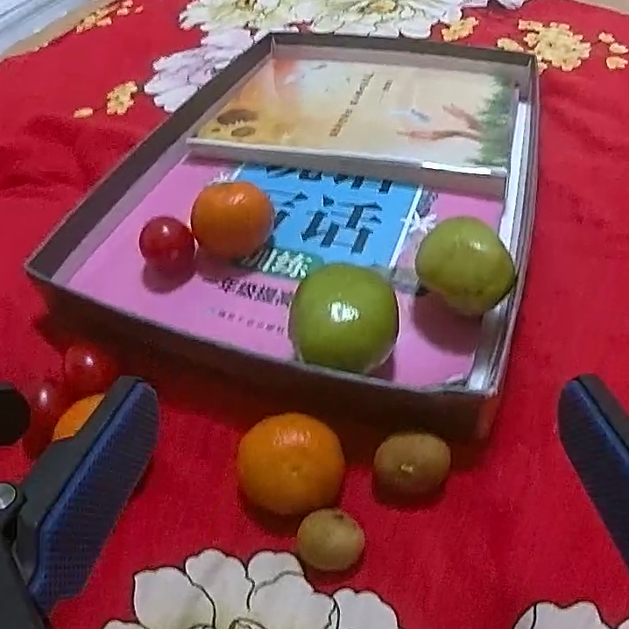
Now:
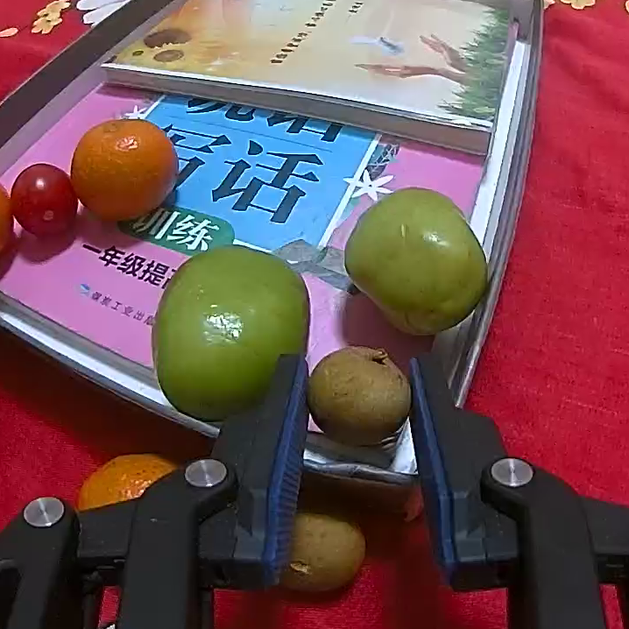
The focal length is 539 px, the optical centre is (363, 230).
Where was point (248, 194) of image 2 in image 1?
[329, 235]
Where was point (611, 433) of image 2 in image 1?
[614, 374]
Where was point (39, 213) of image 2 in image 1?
[166, 254]
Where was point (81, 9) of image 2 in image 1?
[149, 92]
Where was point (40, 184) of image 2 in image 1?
[166, 231]
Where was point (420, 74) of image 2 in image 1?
[447, 137]
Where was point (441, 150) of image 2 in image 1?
[469, 193]
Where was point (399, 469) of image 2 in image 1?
[472, 387]
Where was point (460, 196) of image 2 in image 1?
[489, 222]
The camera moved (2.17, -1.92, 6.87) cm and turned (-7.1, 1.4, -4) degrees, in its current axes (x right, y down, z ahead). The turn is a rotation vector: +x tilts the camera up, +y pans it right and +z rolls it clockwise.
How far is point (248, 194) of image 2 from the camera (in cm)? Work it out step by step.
In image 1: (329, 235)
Lens distortion: small
Corrected for the turn = (329, 235) rotated by (7.1, -1.4, 4) degrees = (318, 165)
Disparity in x = 318 - 248 = 70 px
Pixels from centre = 318 - 363 = -45 px
Depth = (focal length · move right - pixels from centre · move ahead) / disparity = (539 · 2.17 - (-45) · 6.87) / 70 = (1169.63 - (-309.15)) / 70 = 1478.78 / 70 = 21.1 cm
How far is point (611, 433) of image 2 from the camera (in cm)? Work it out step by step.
In image 1: (614, 374)
Lens distortion: too large to triangulate
Depth ≈ 14.0 cm
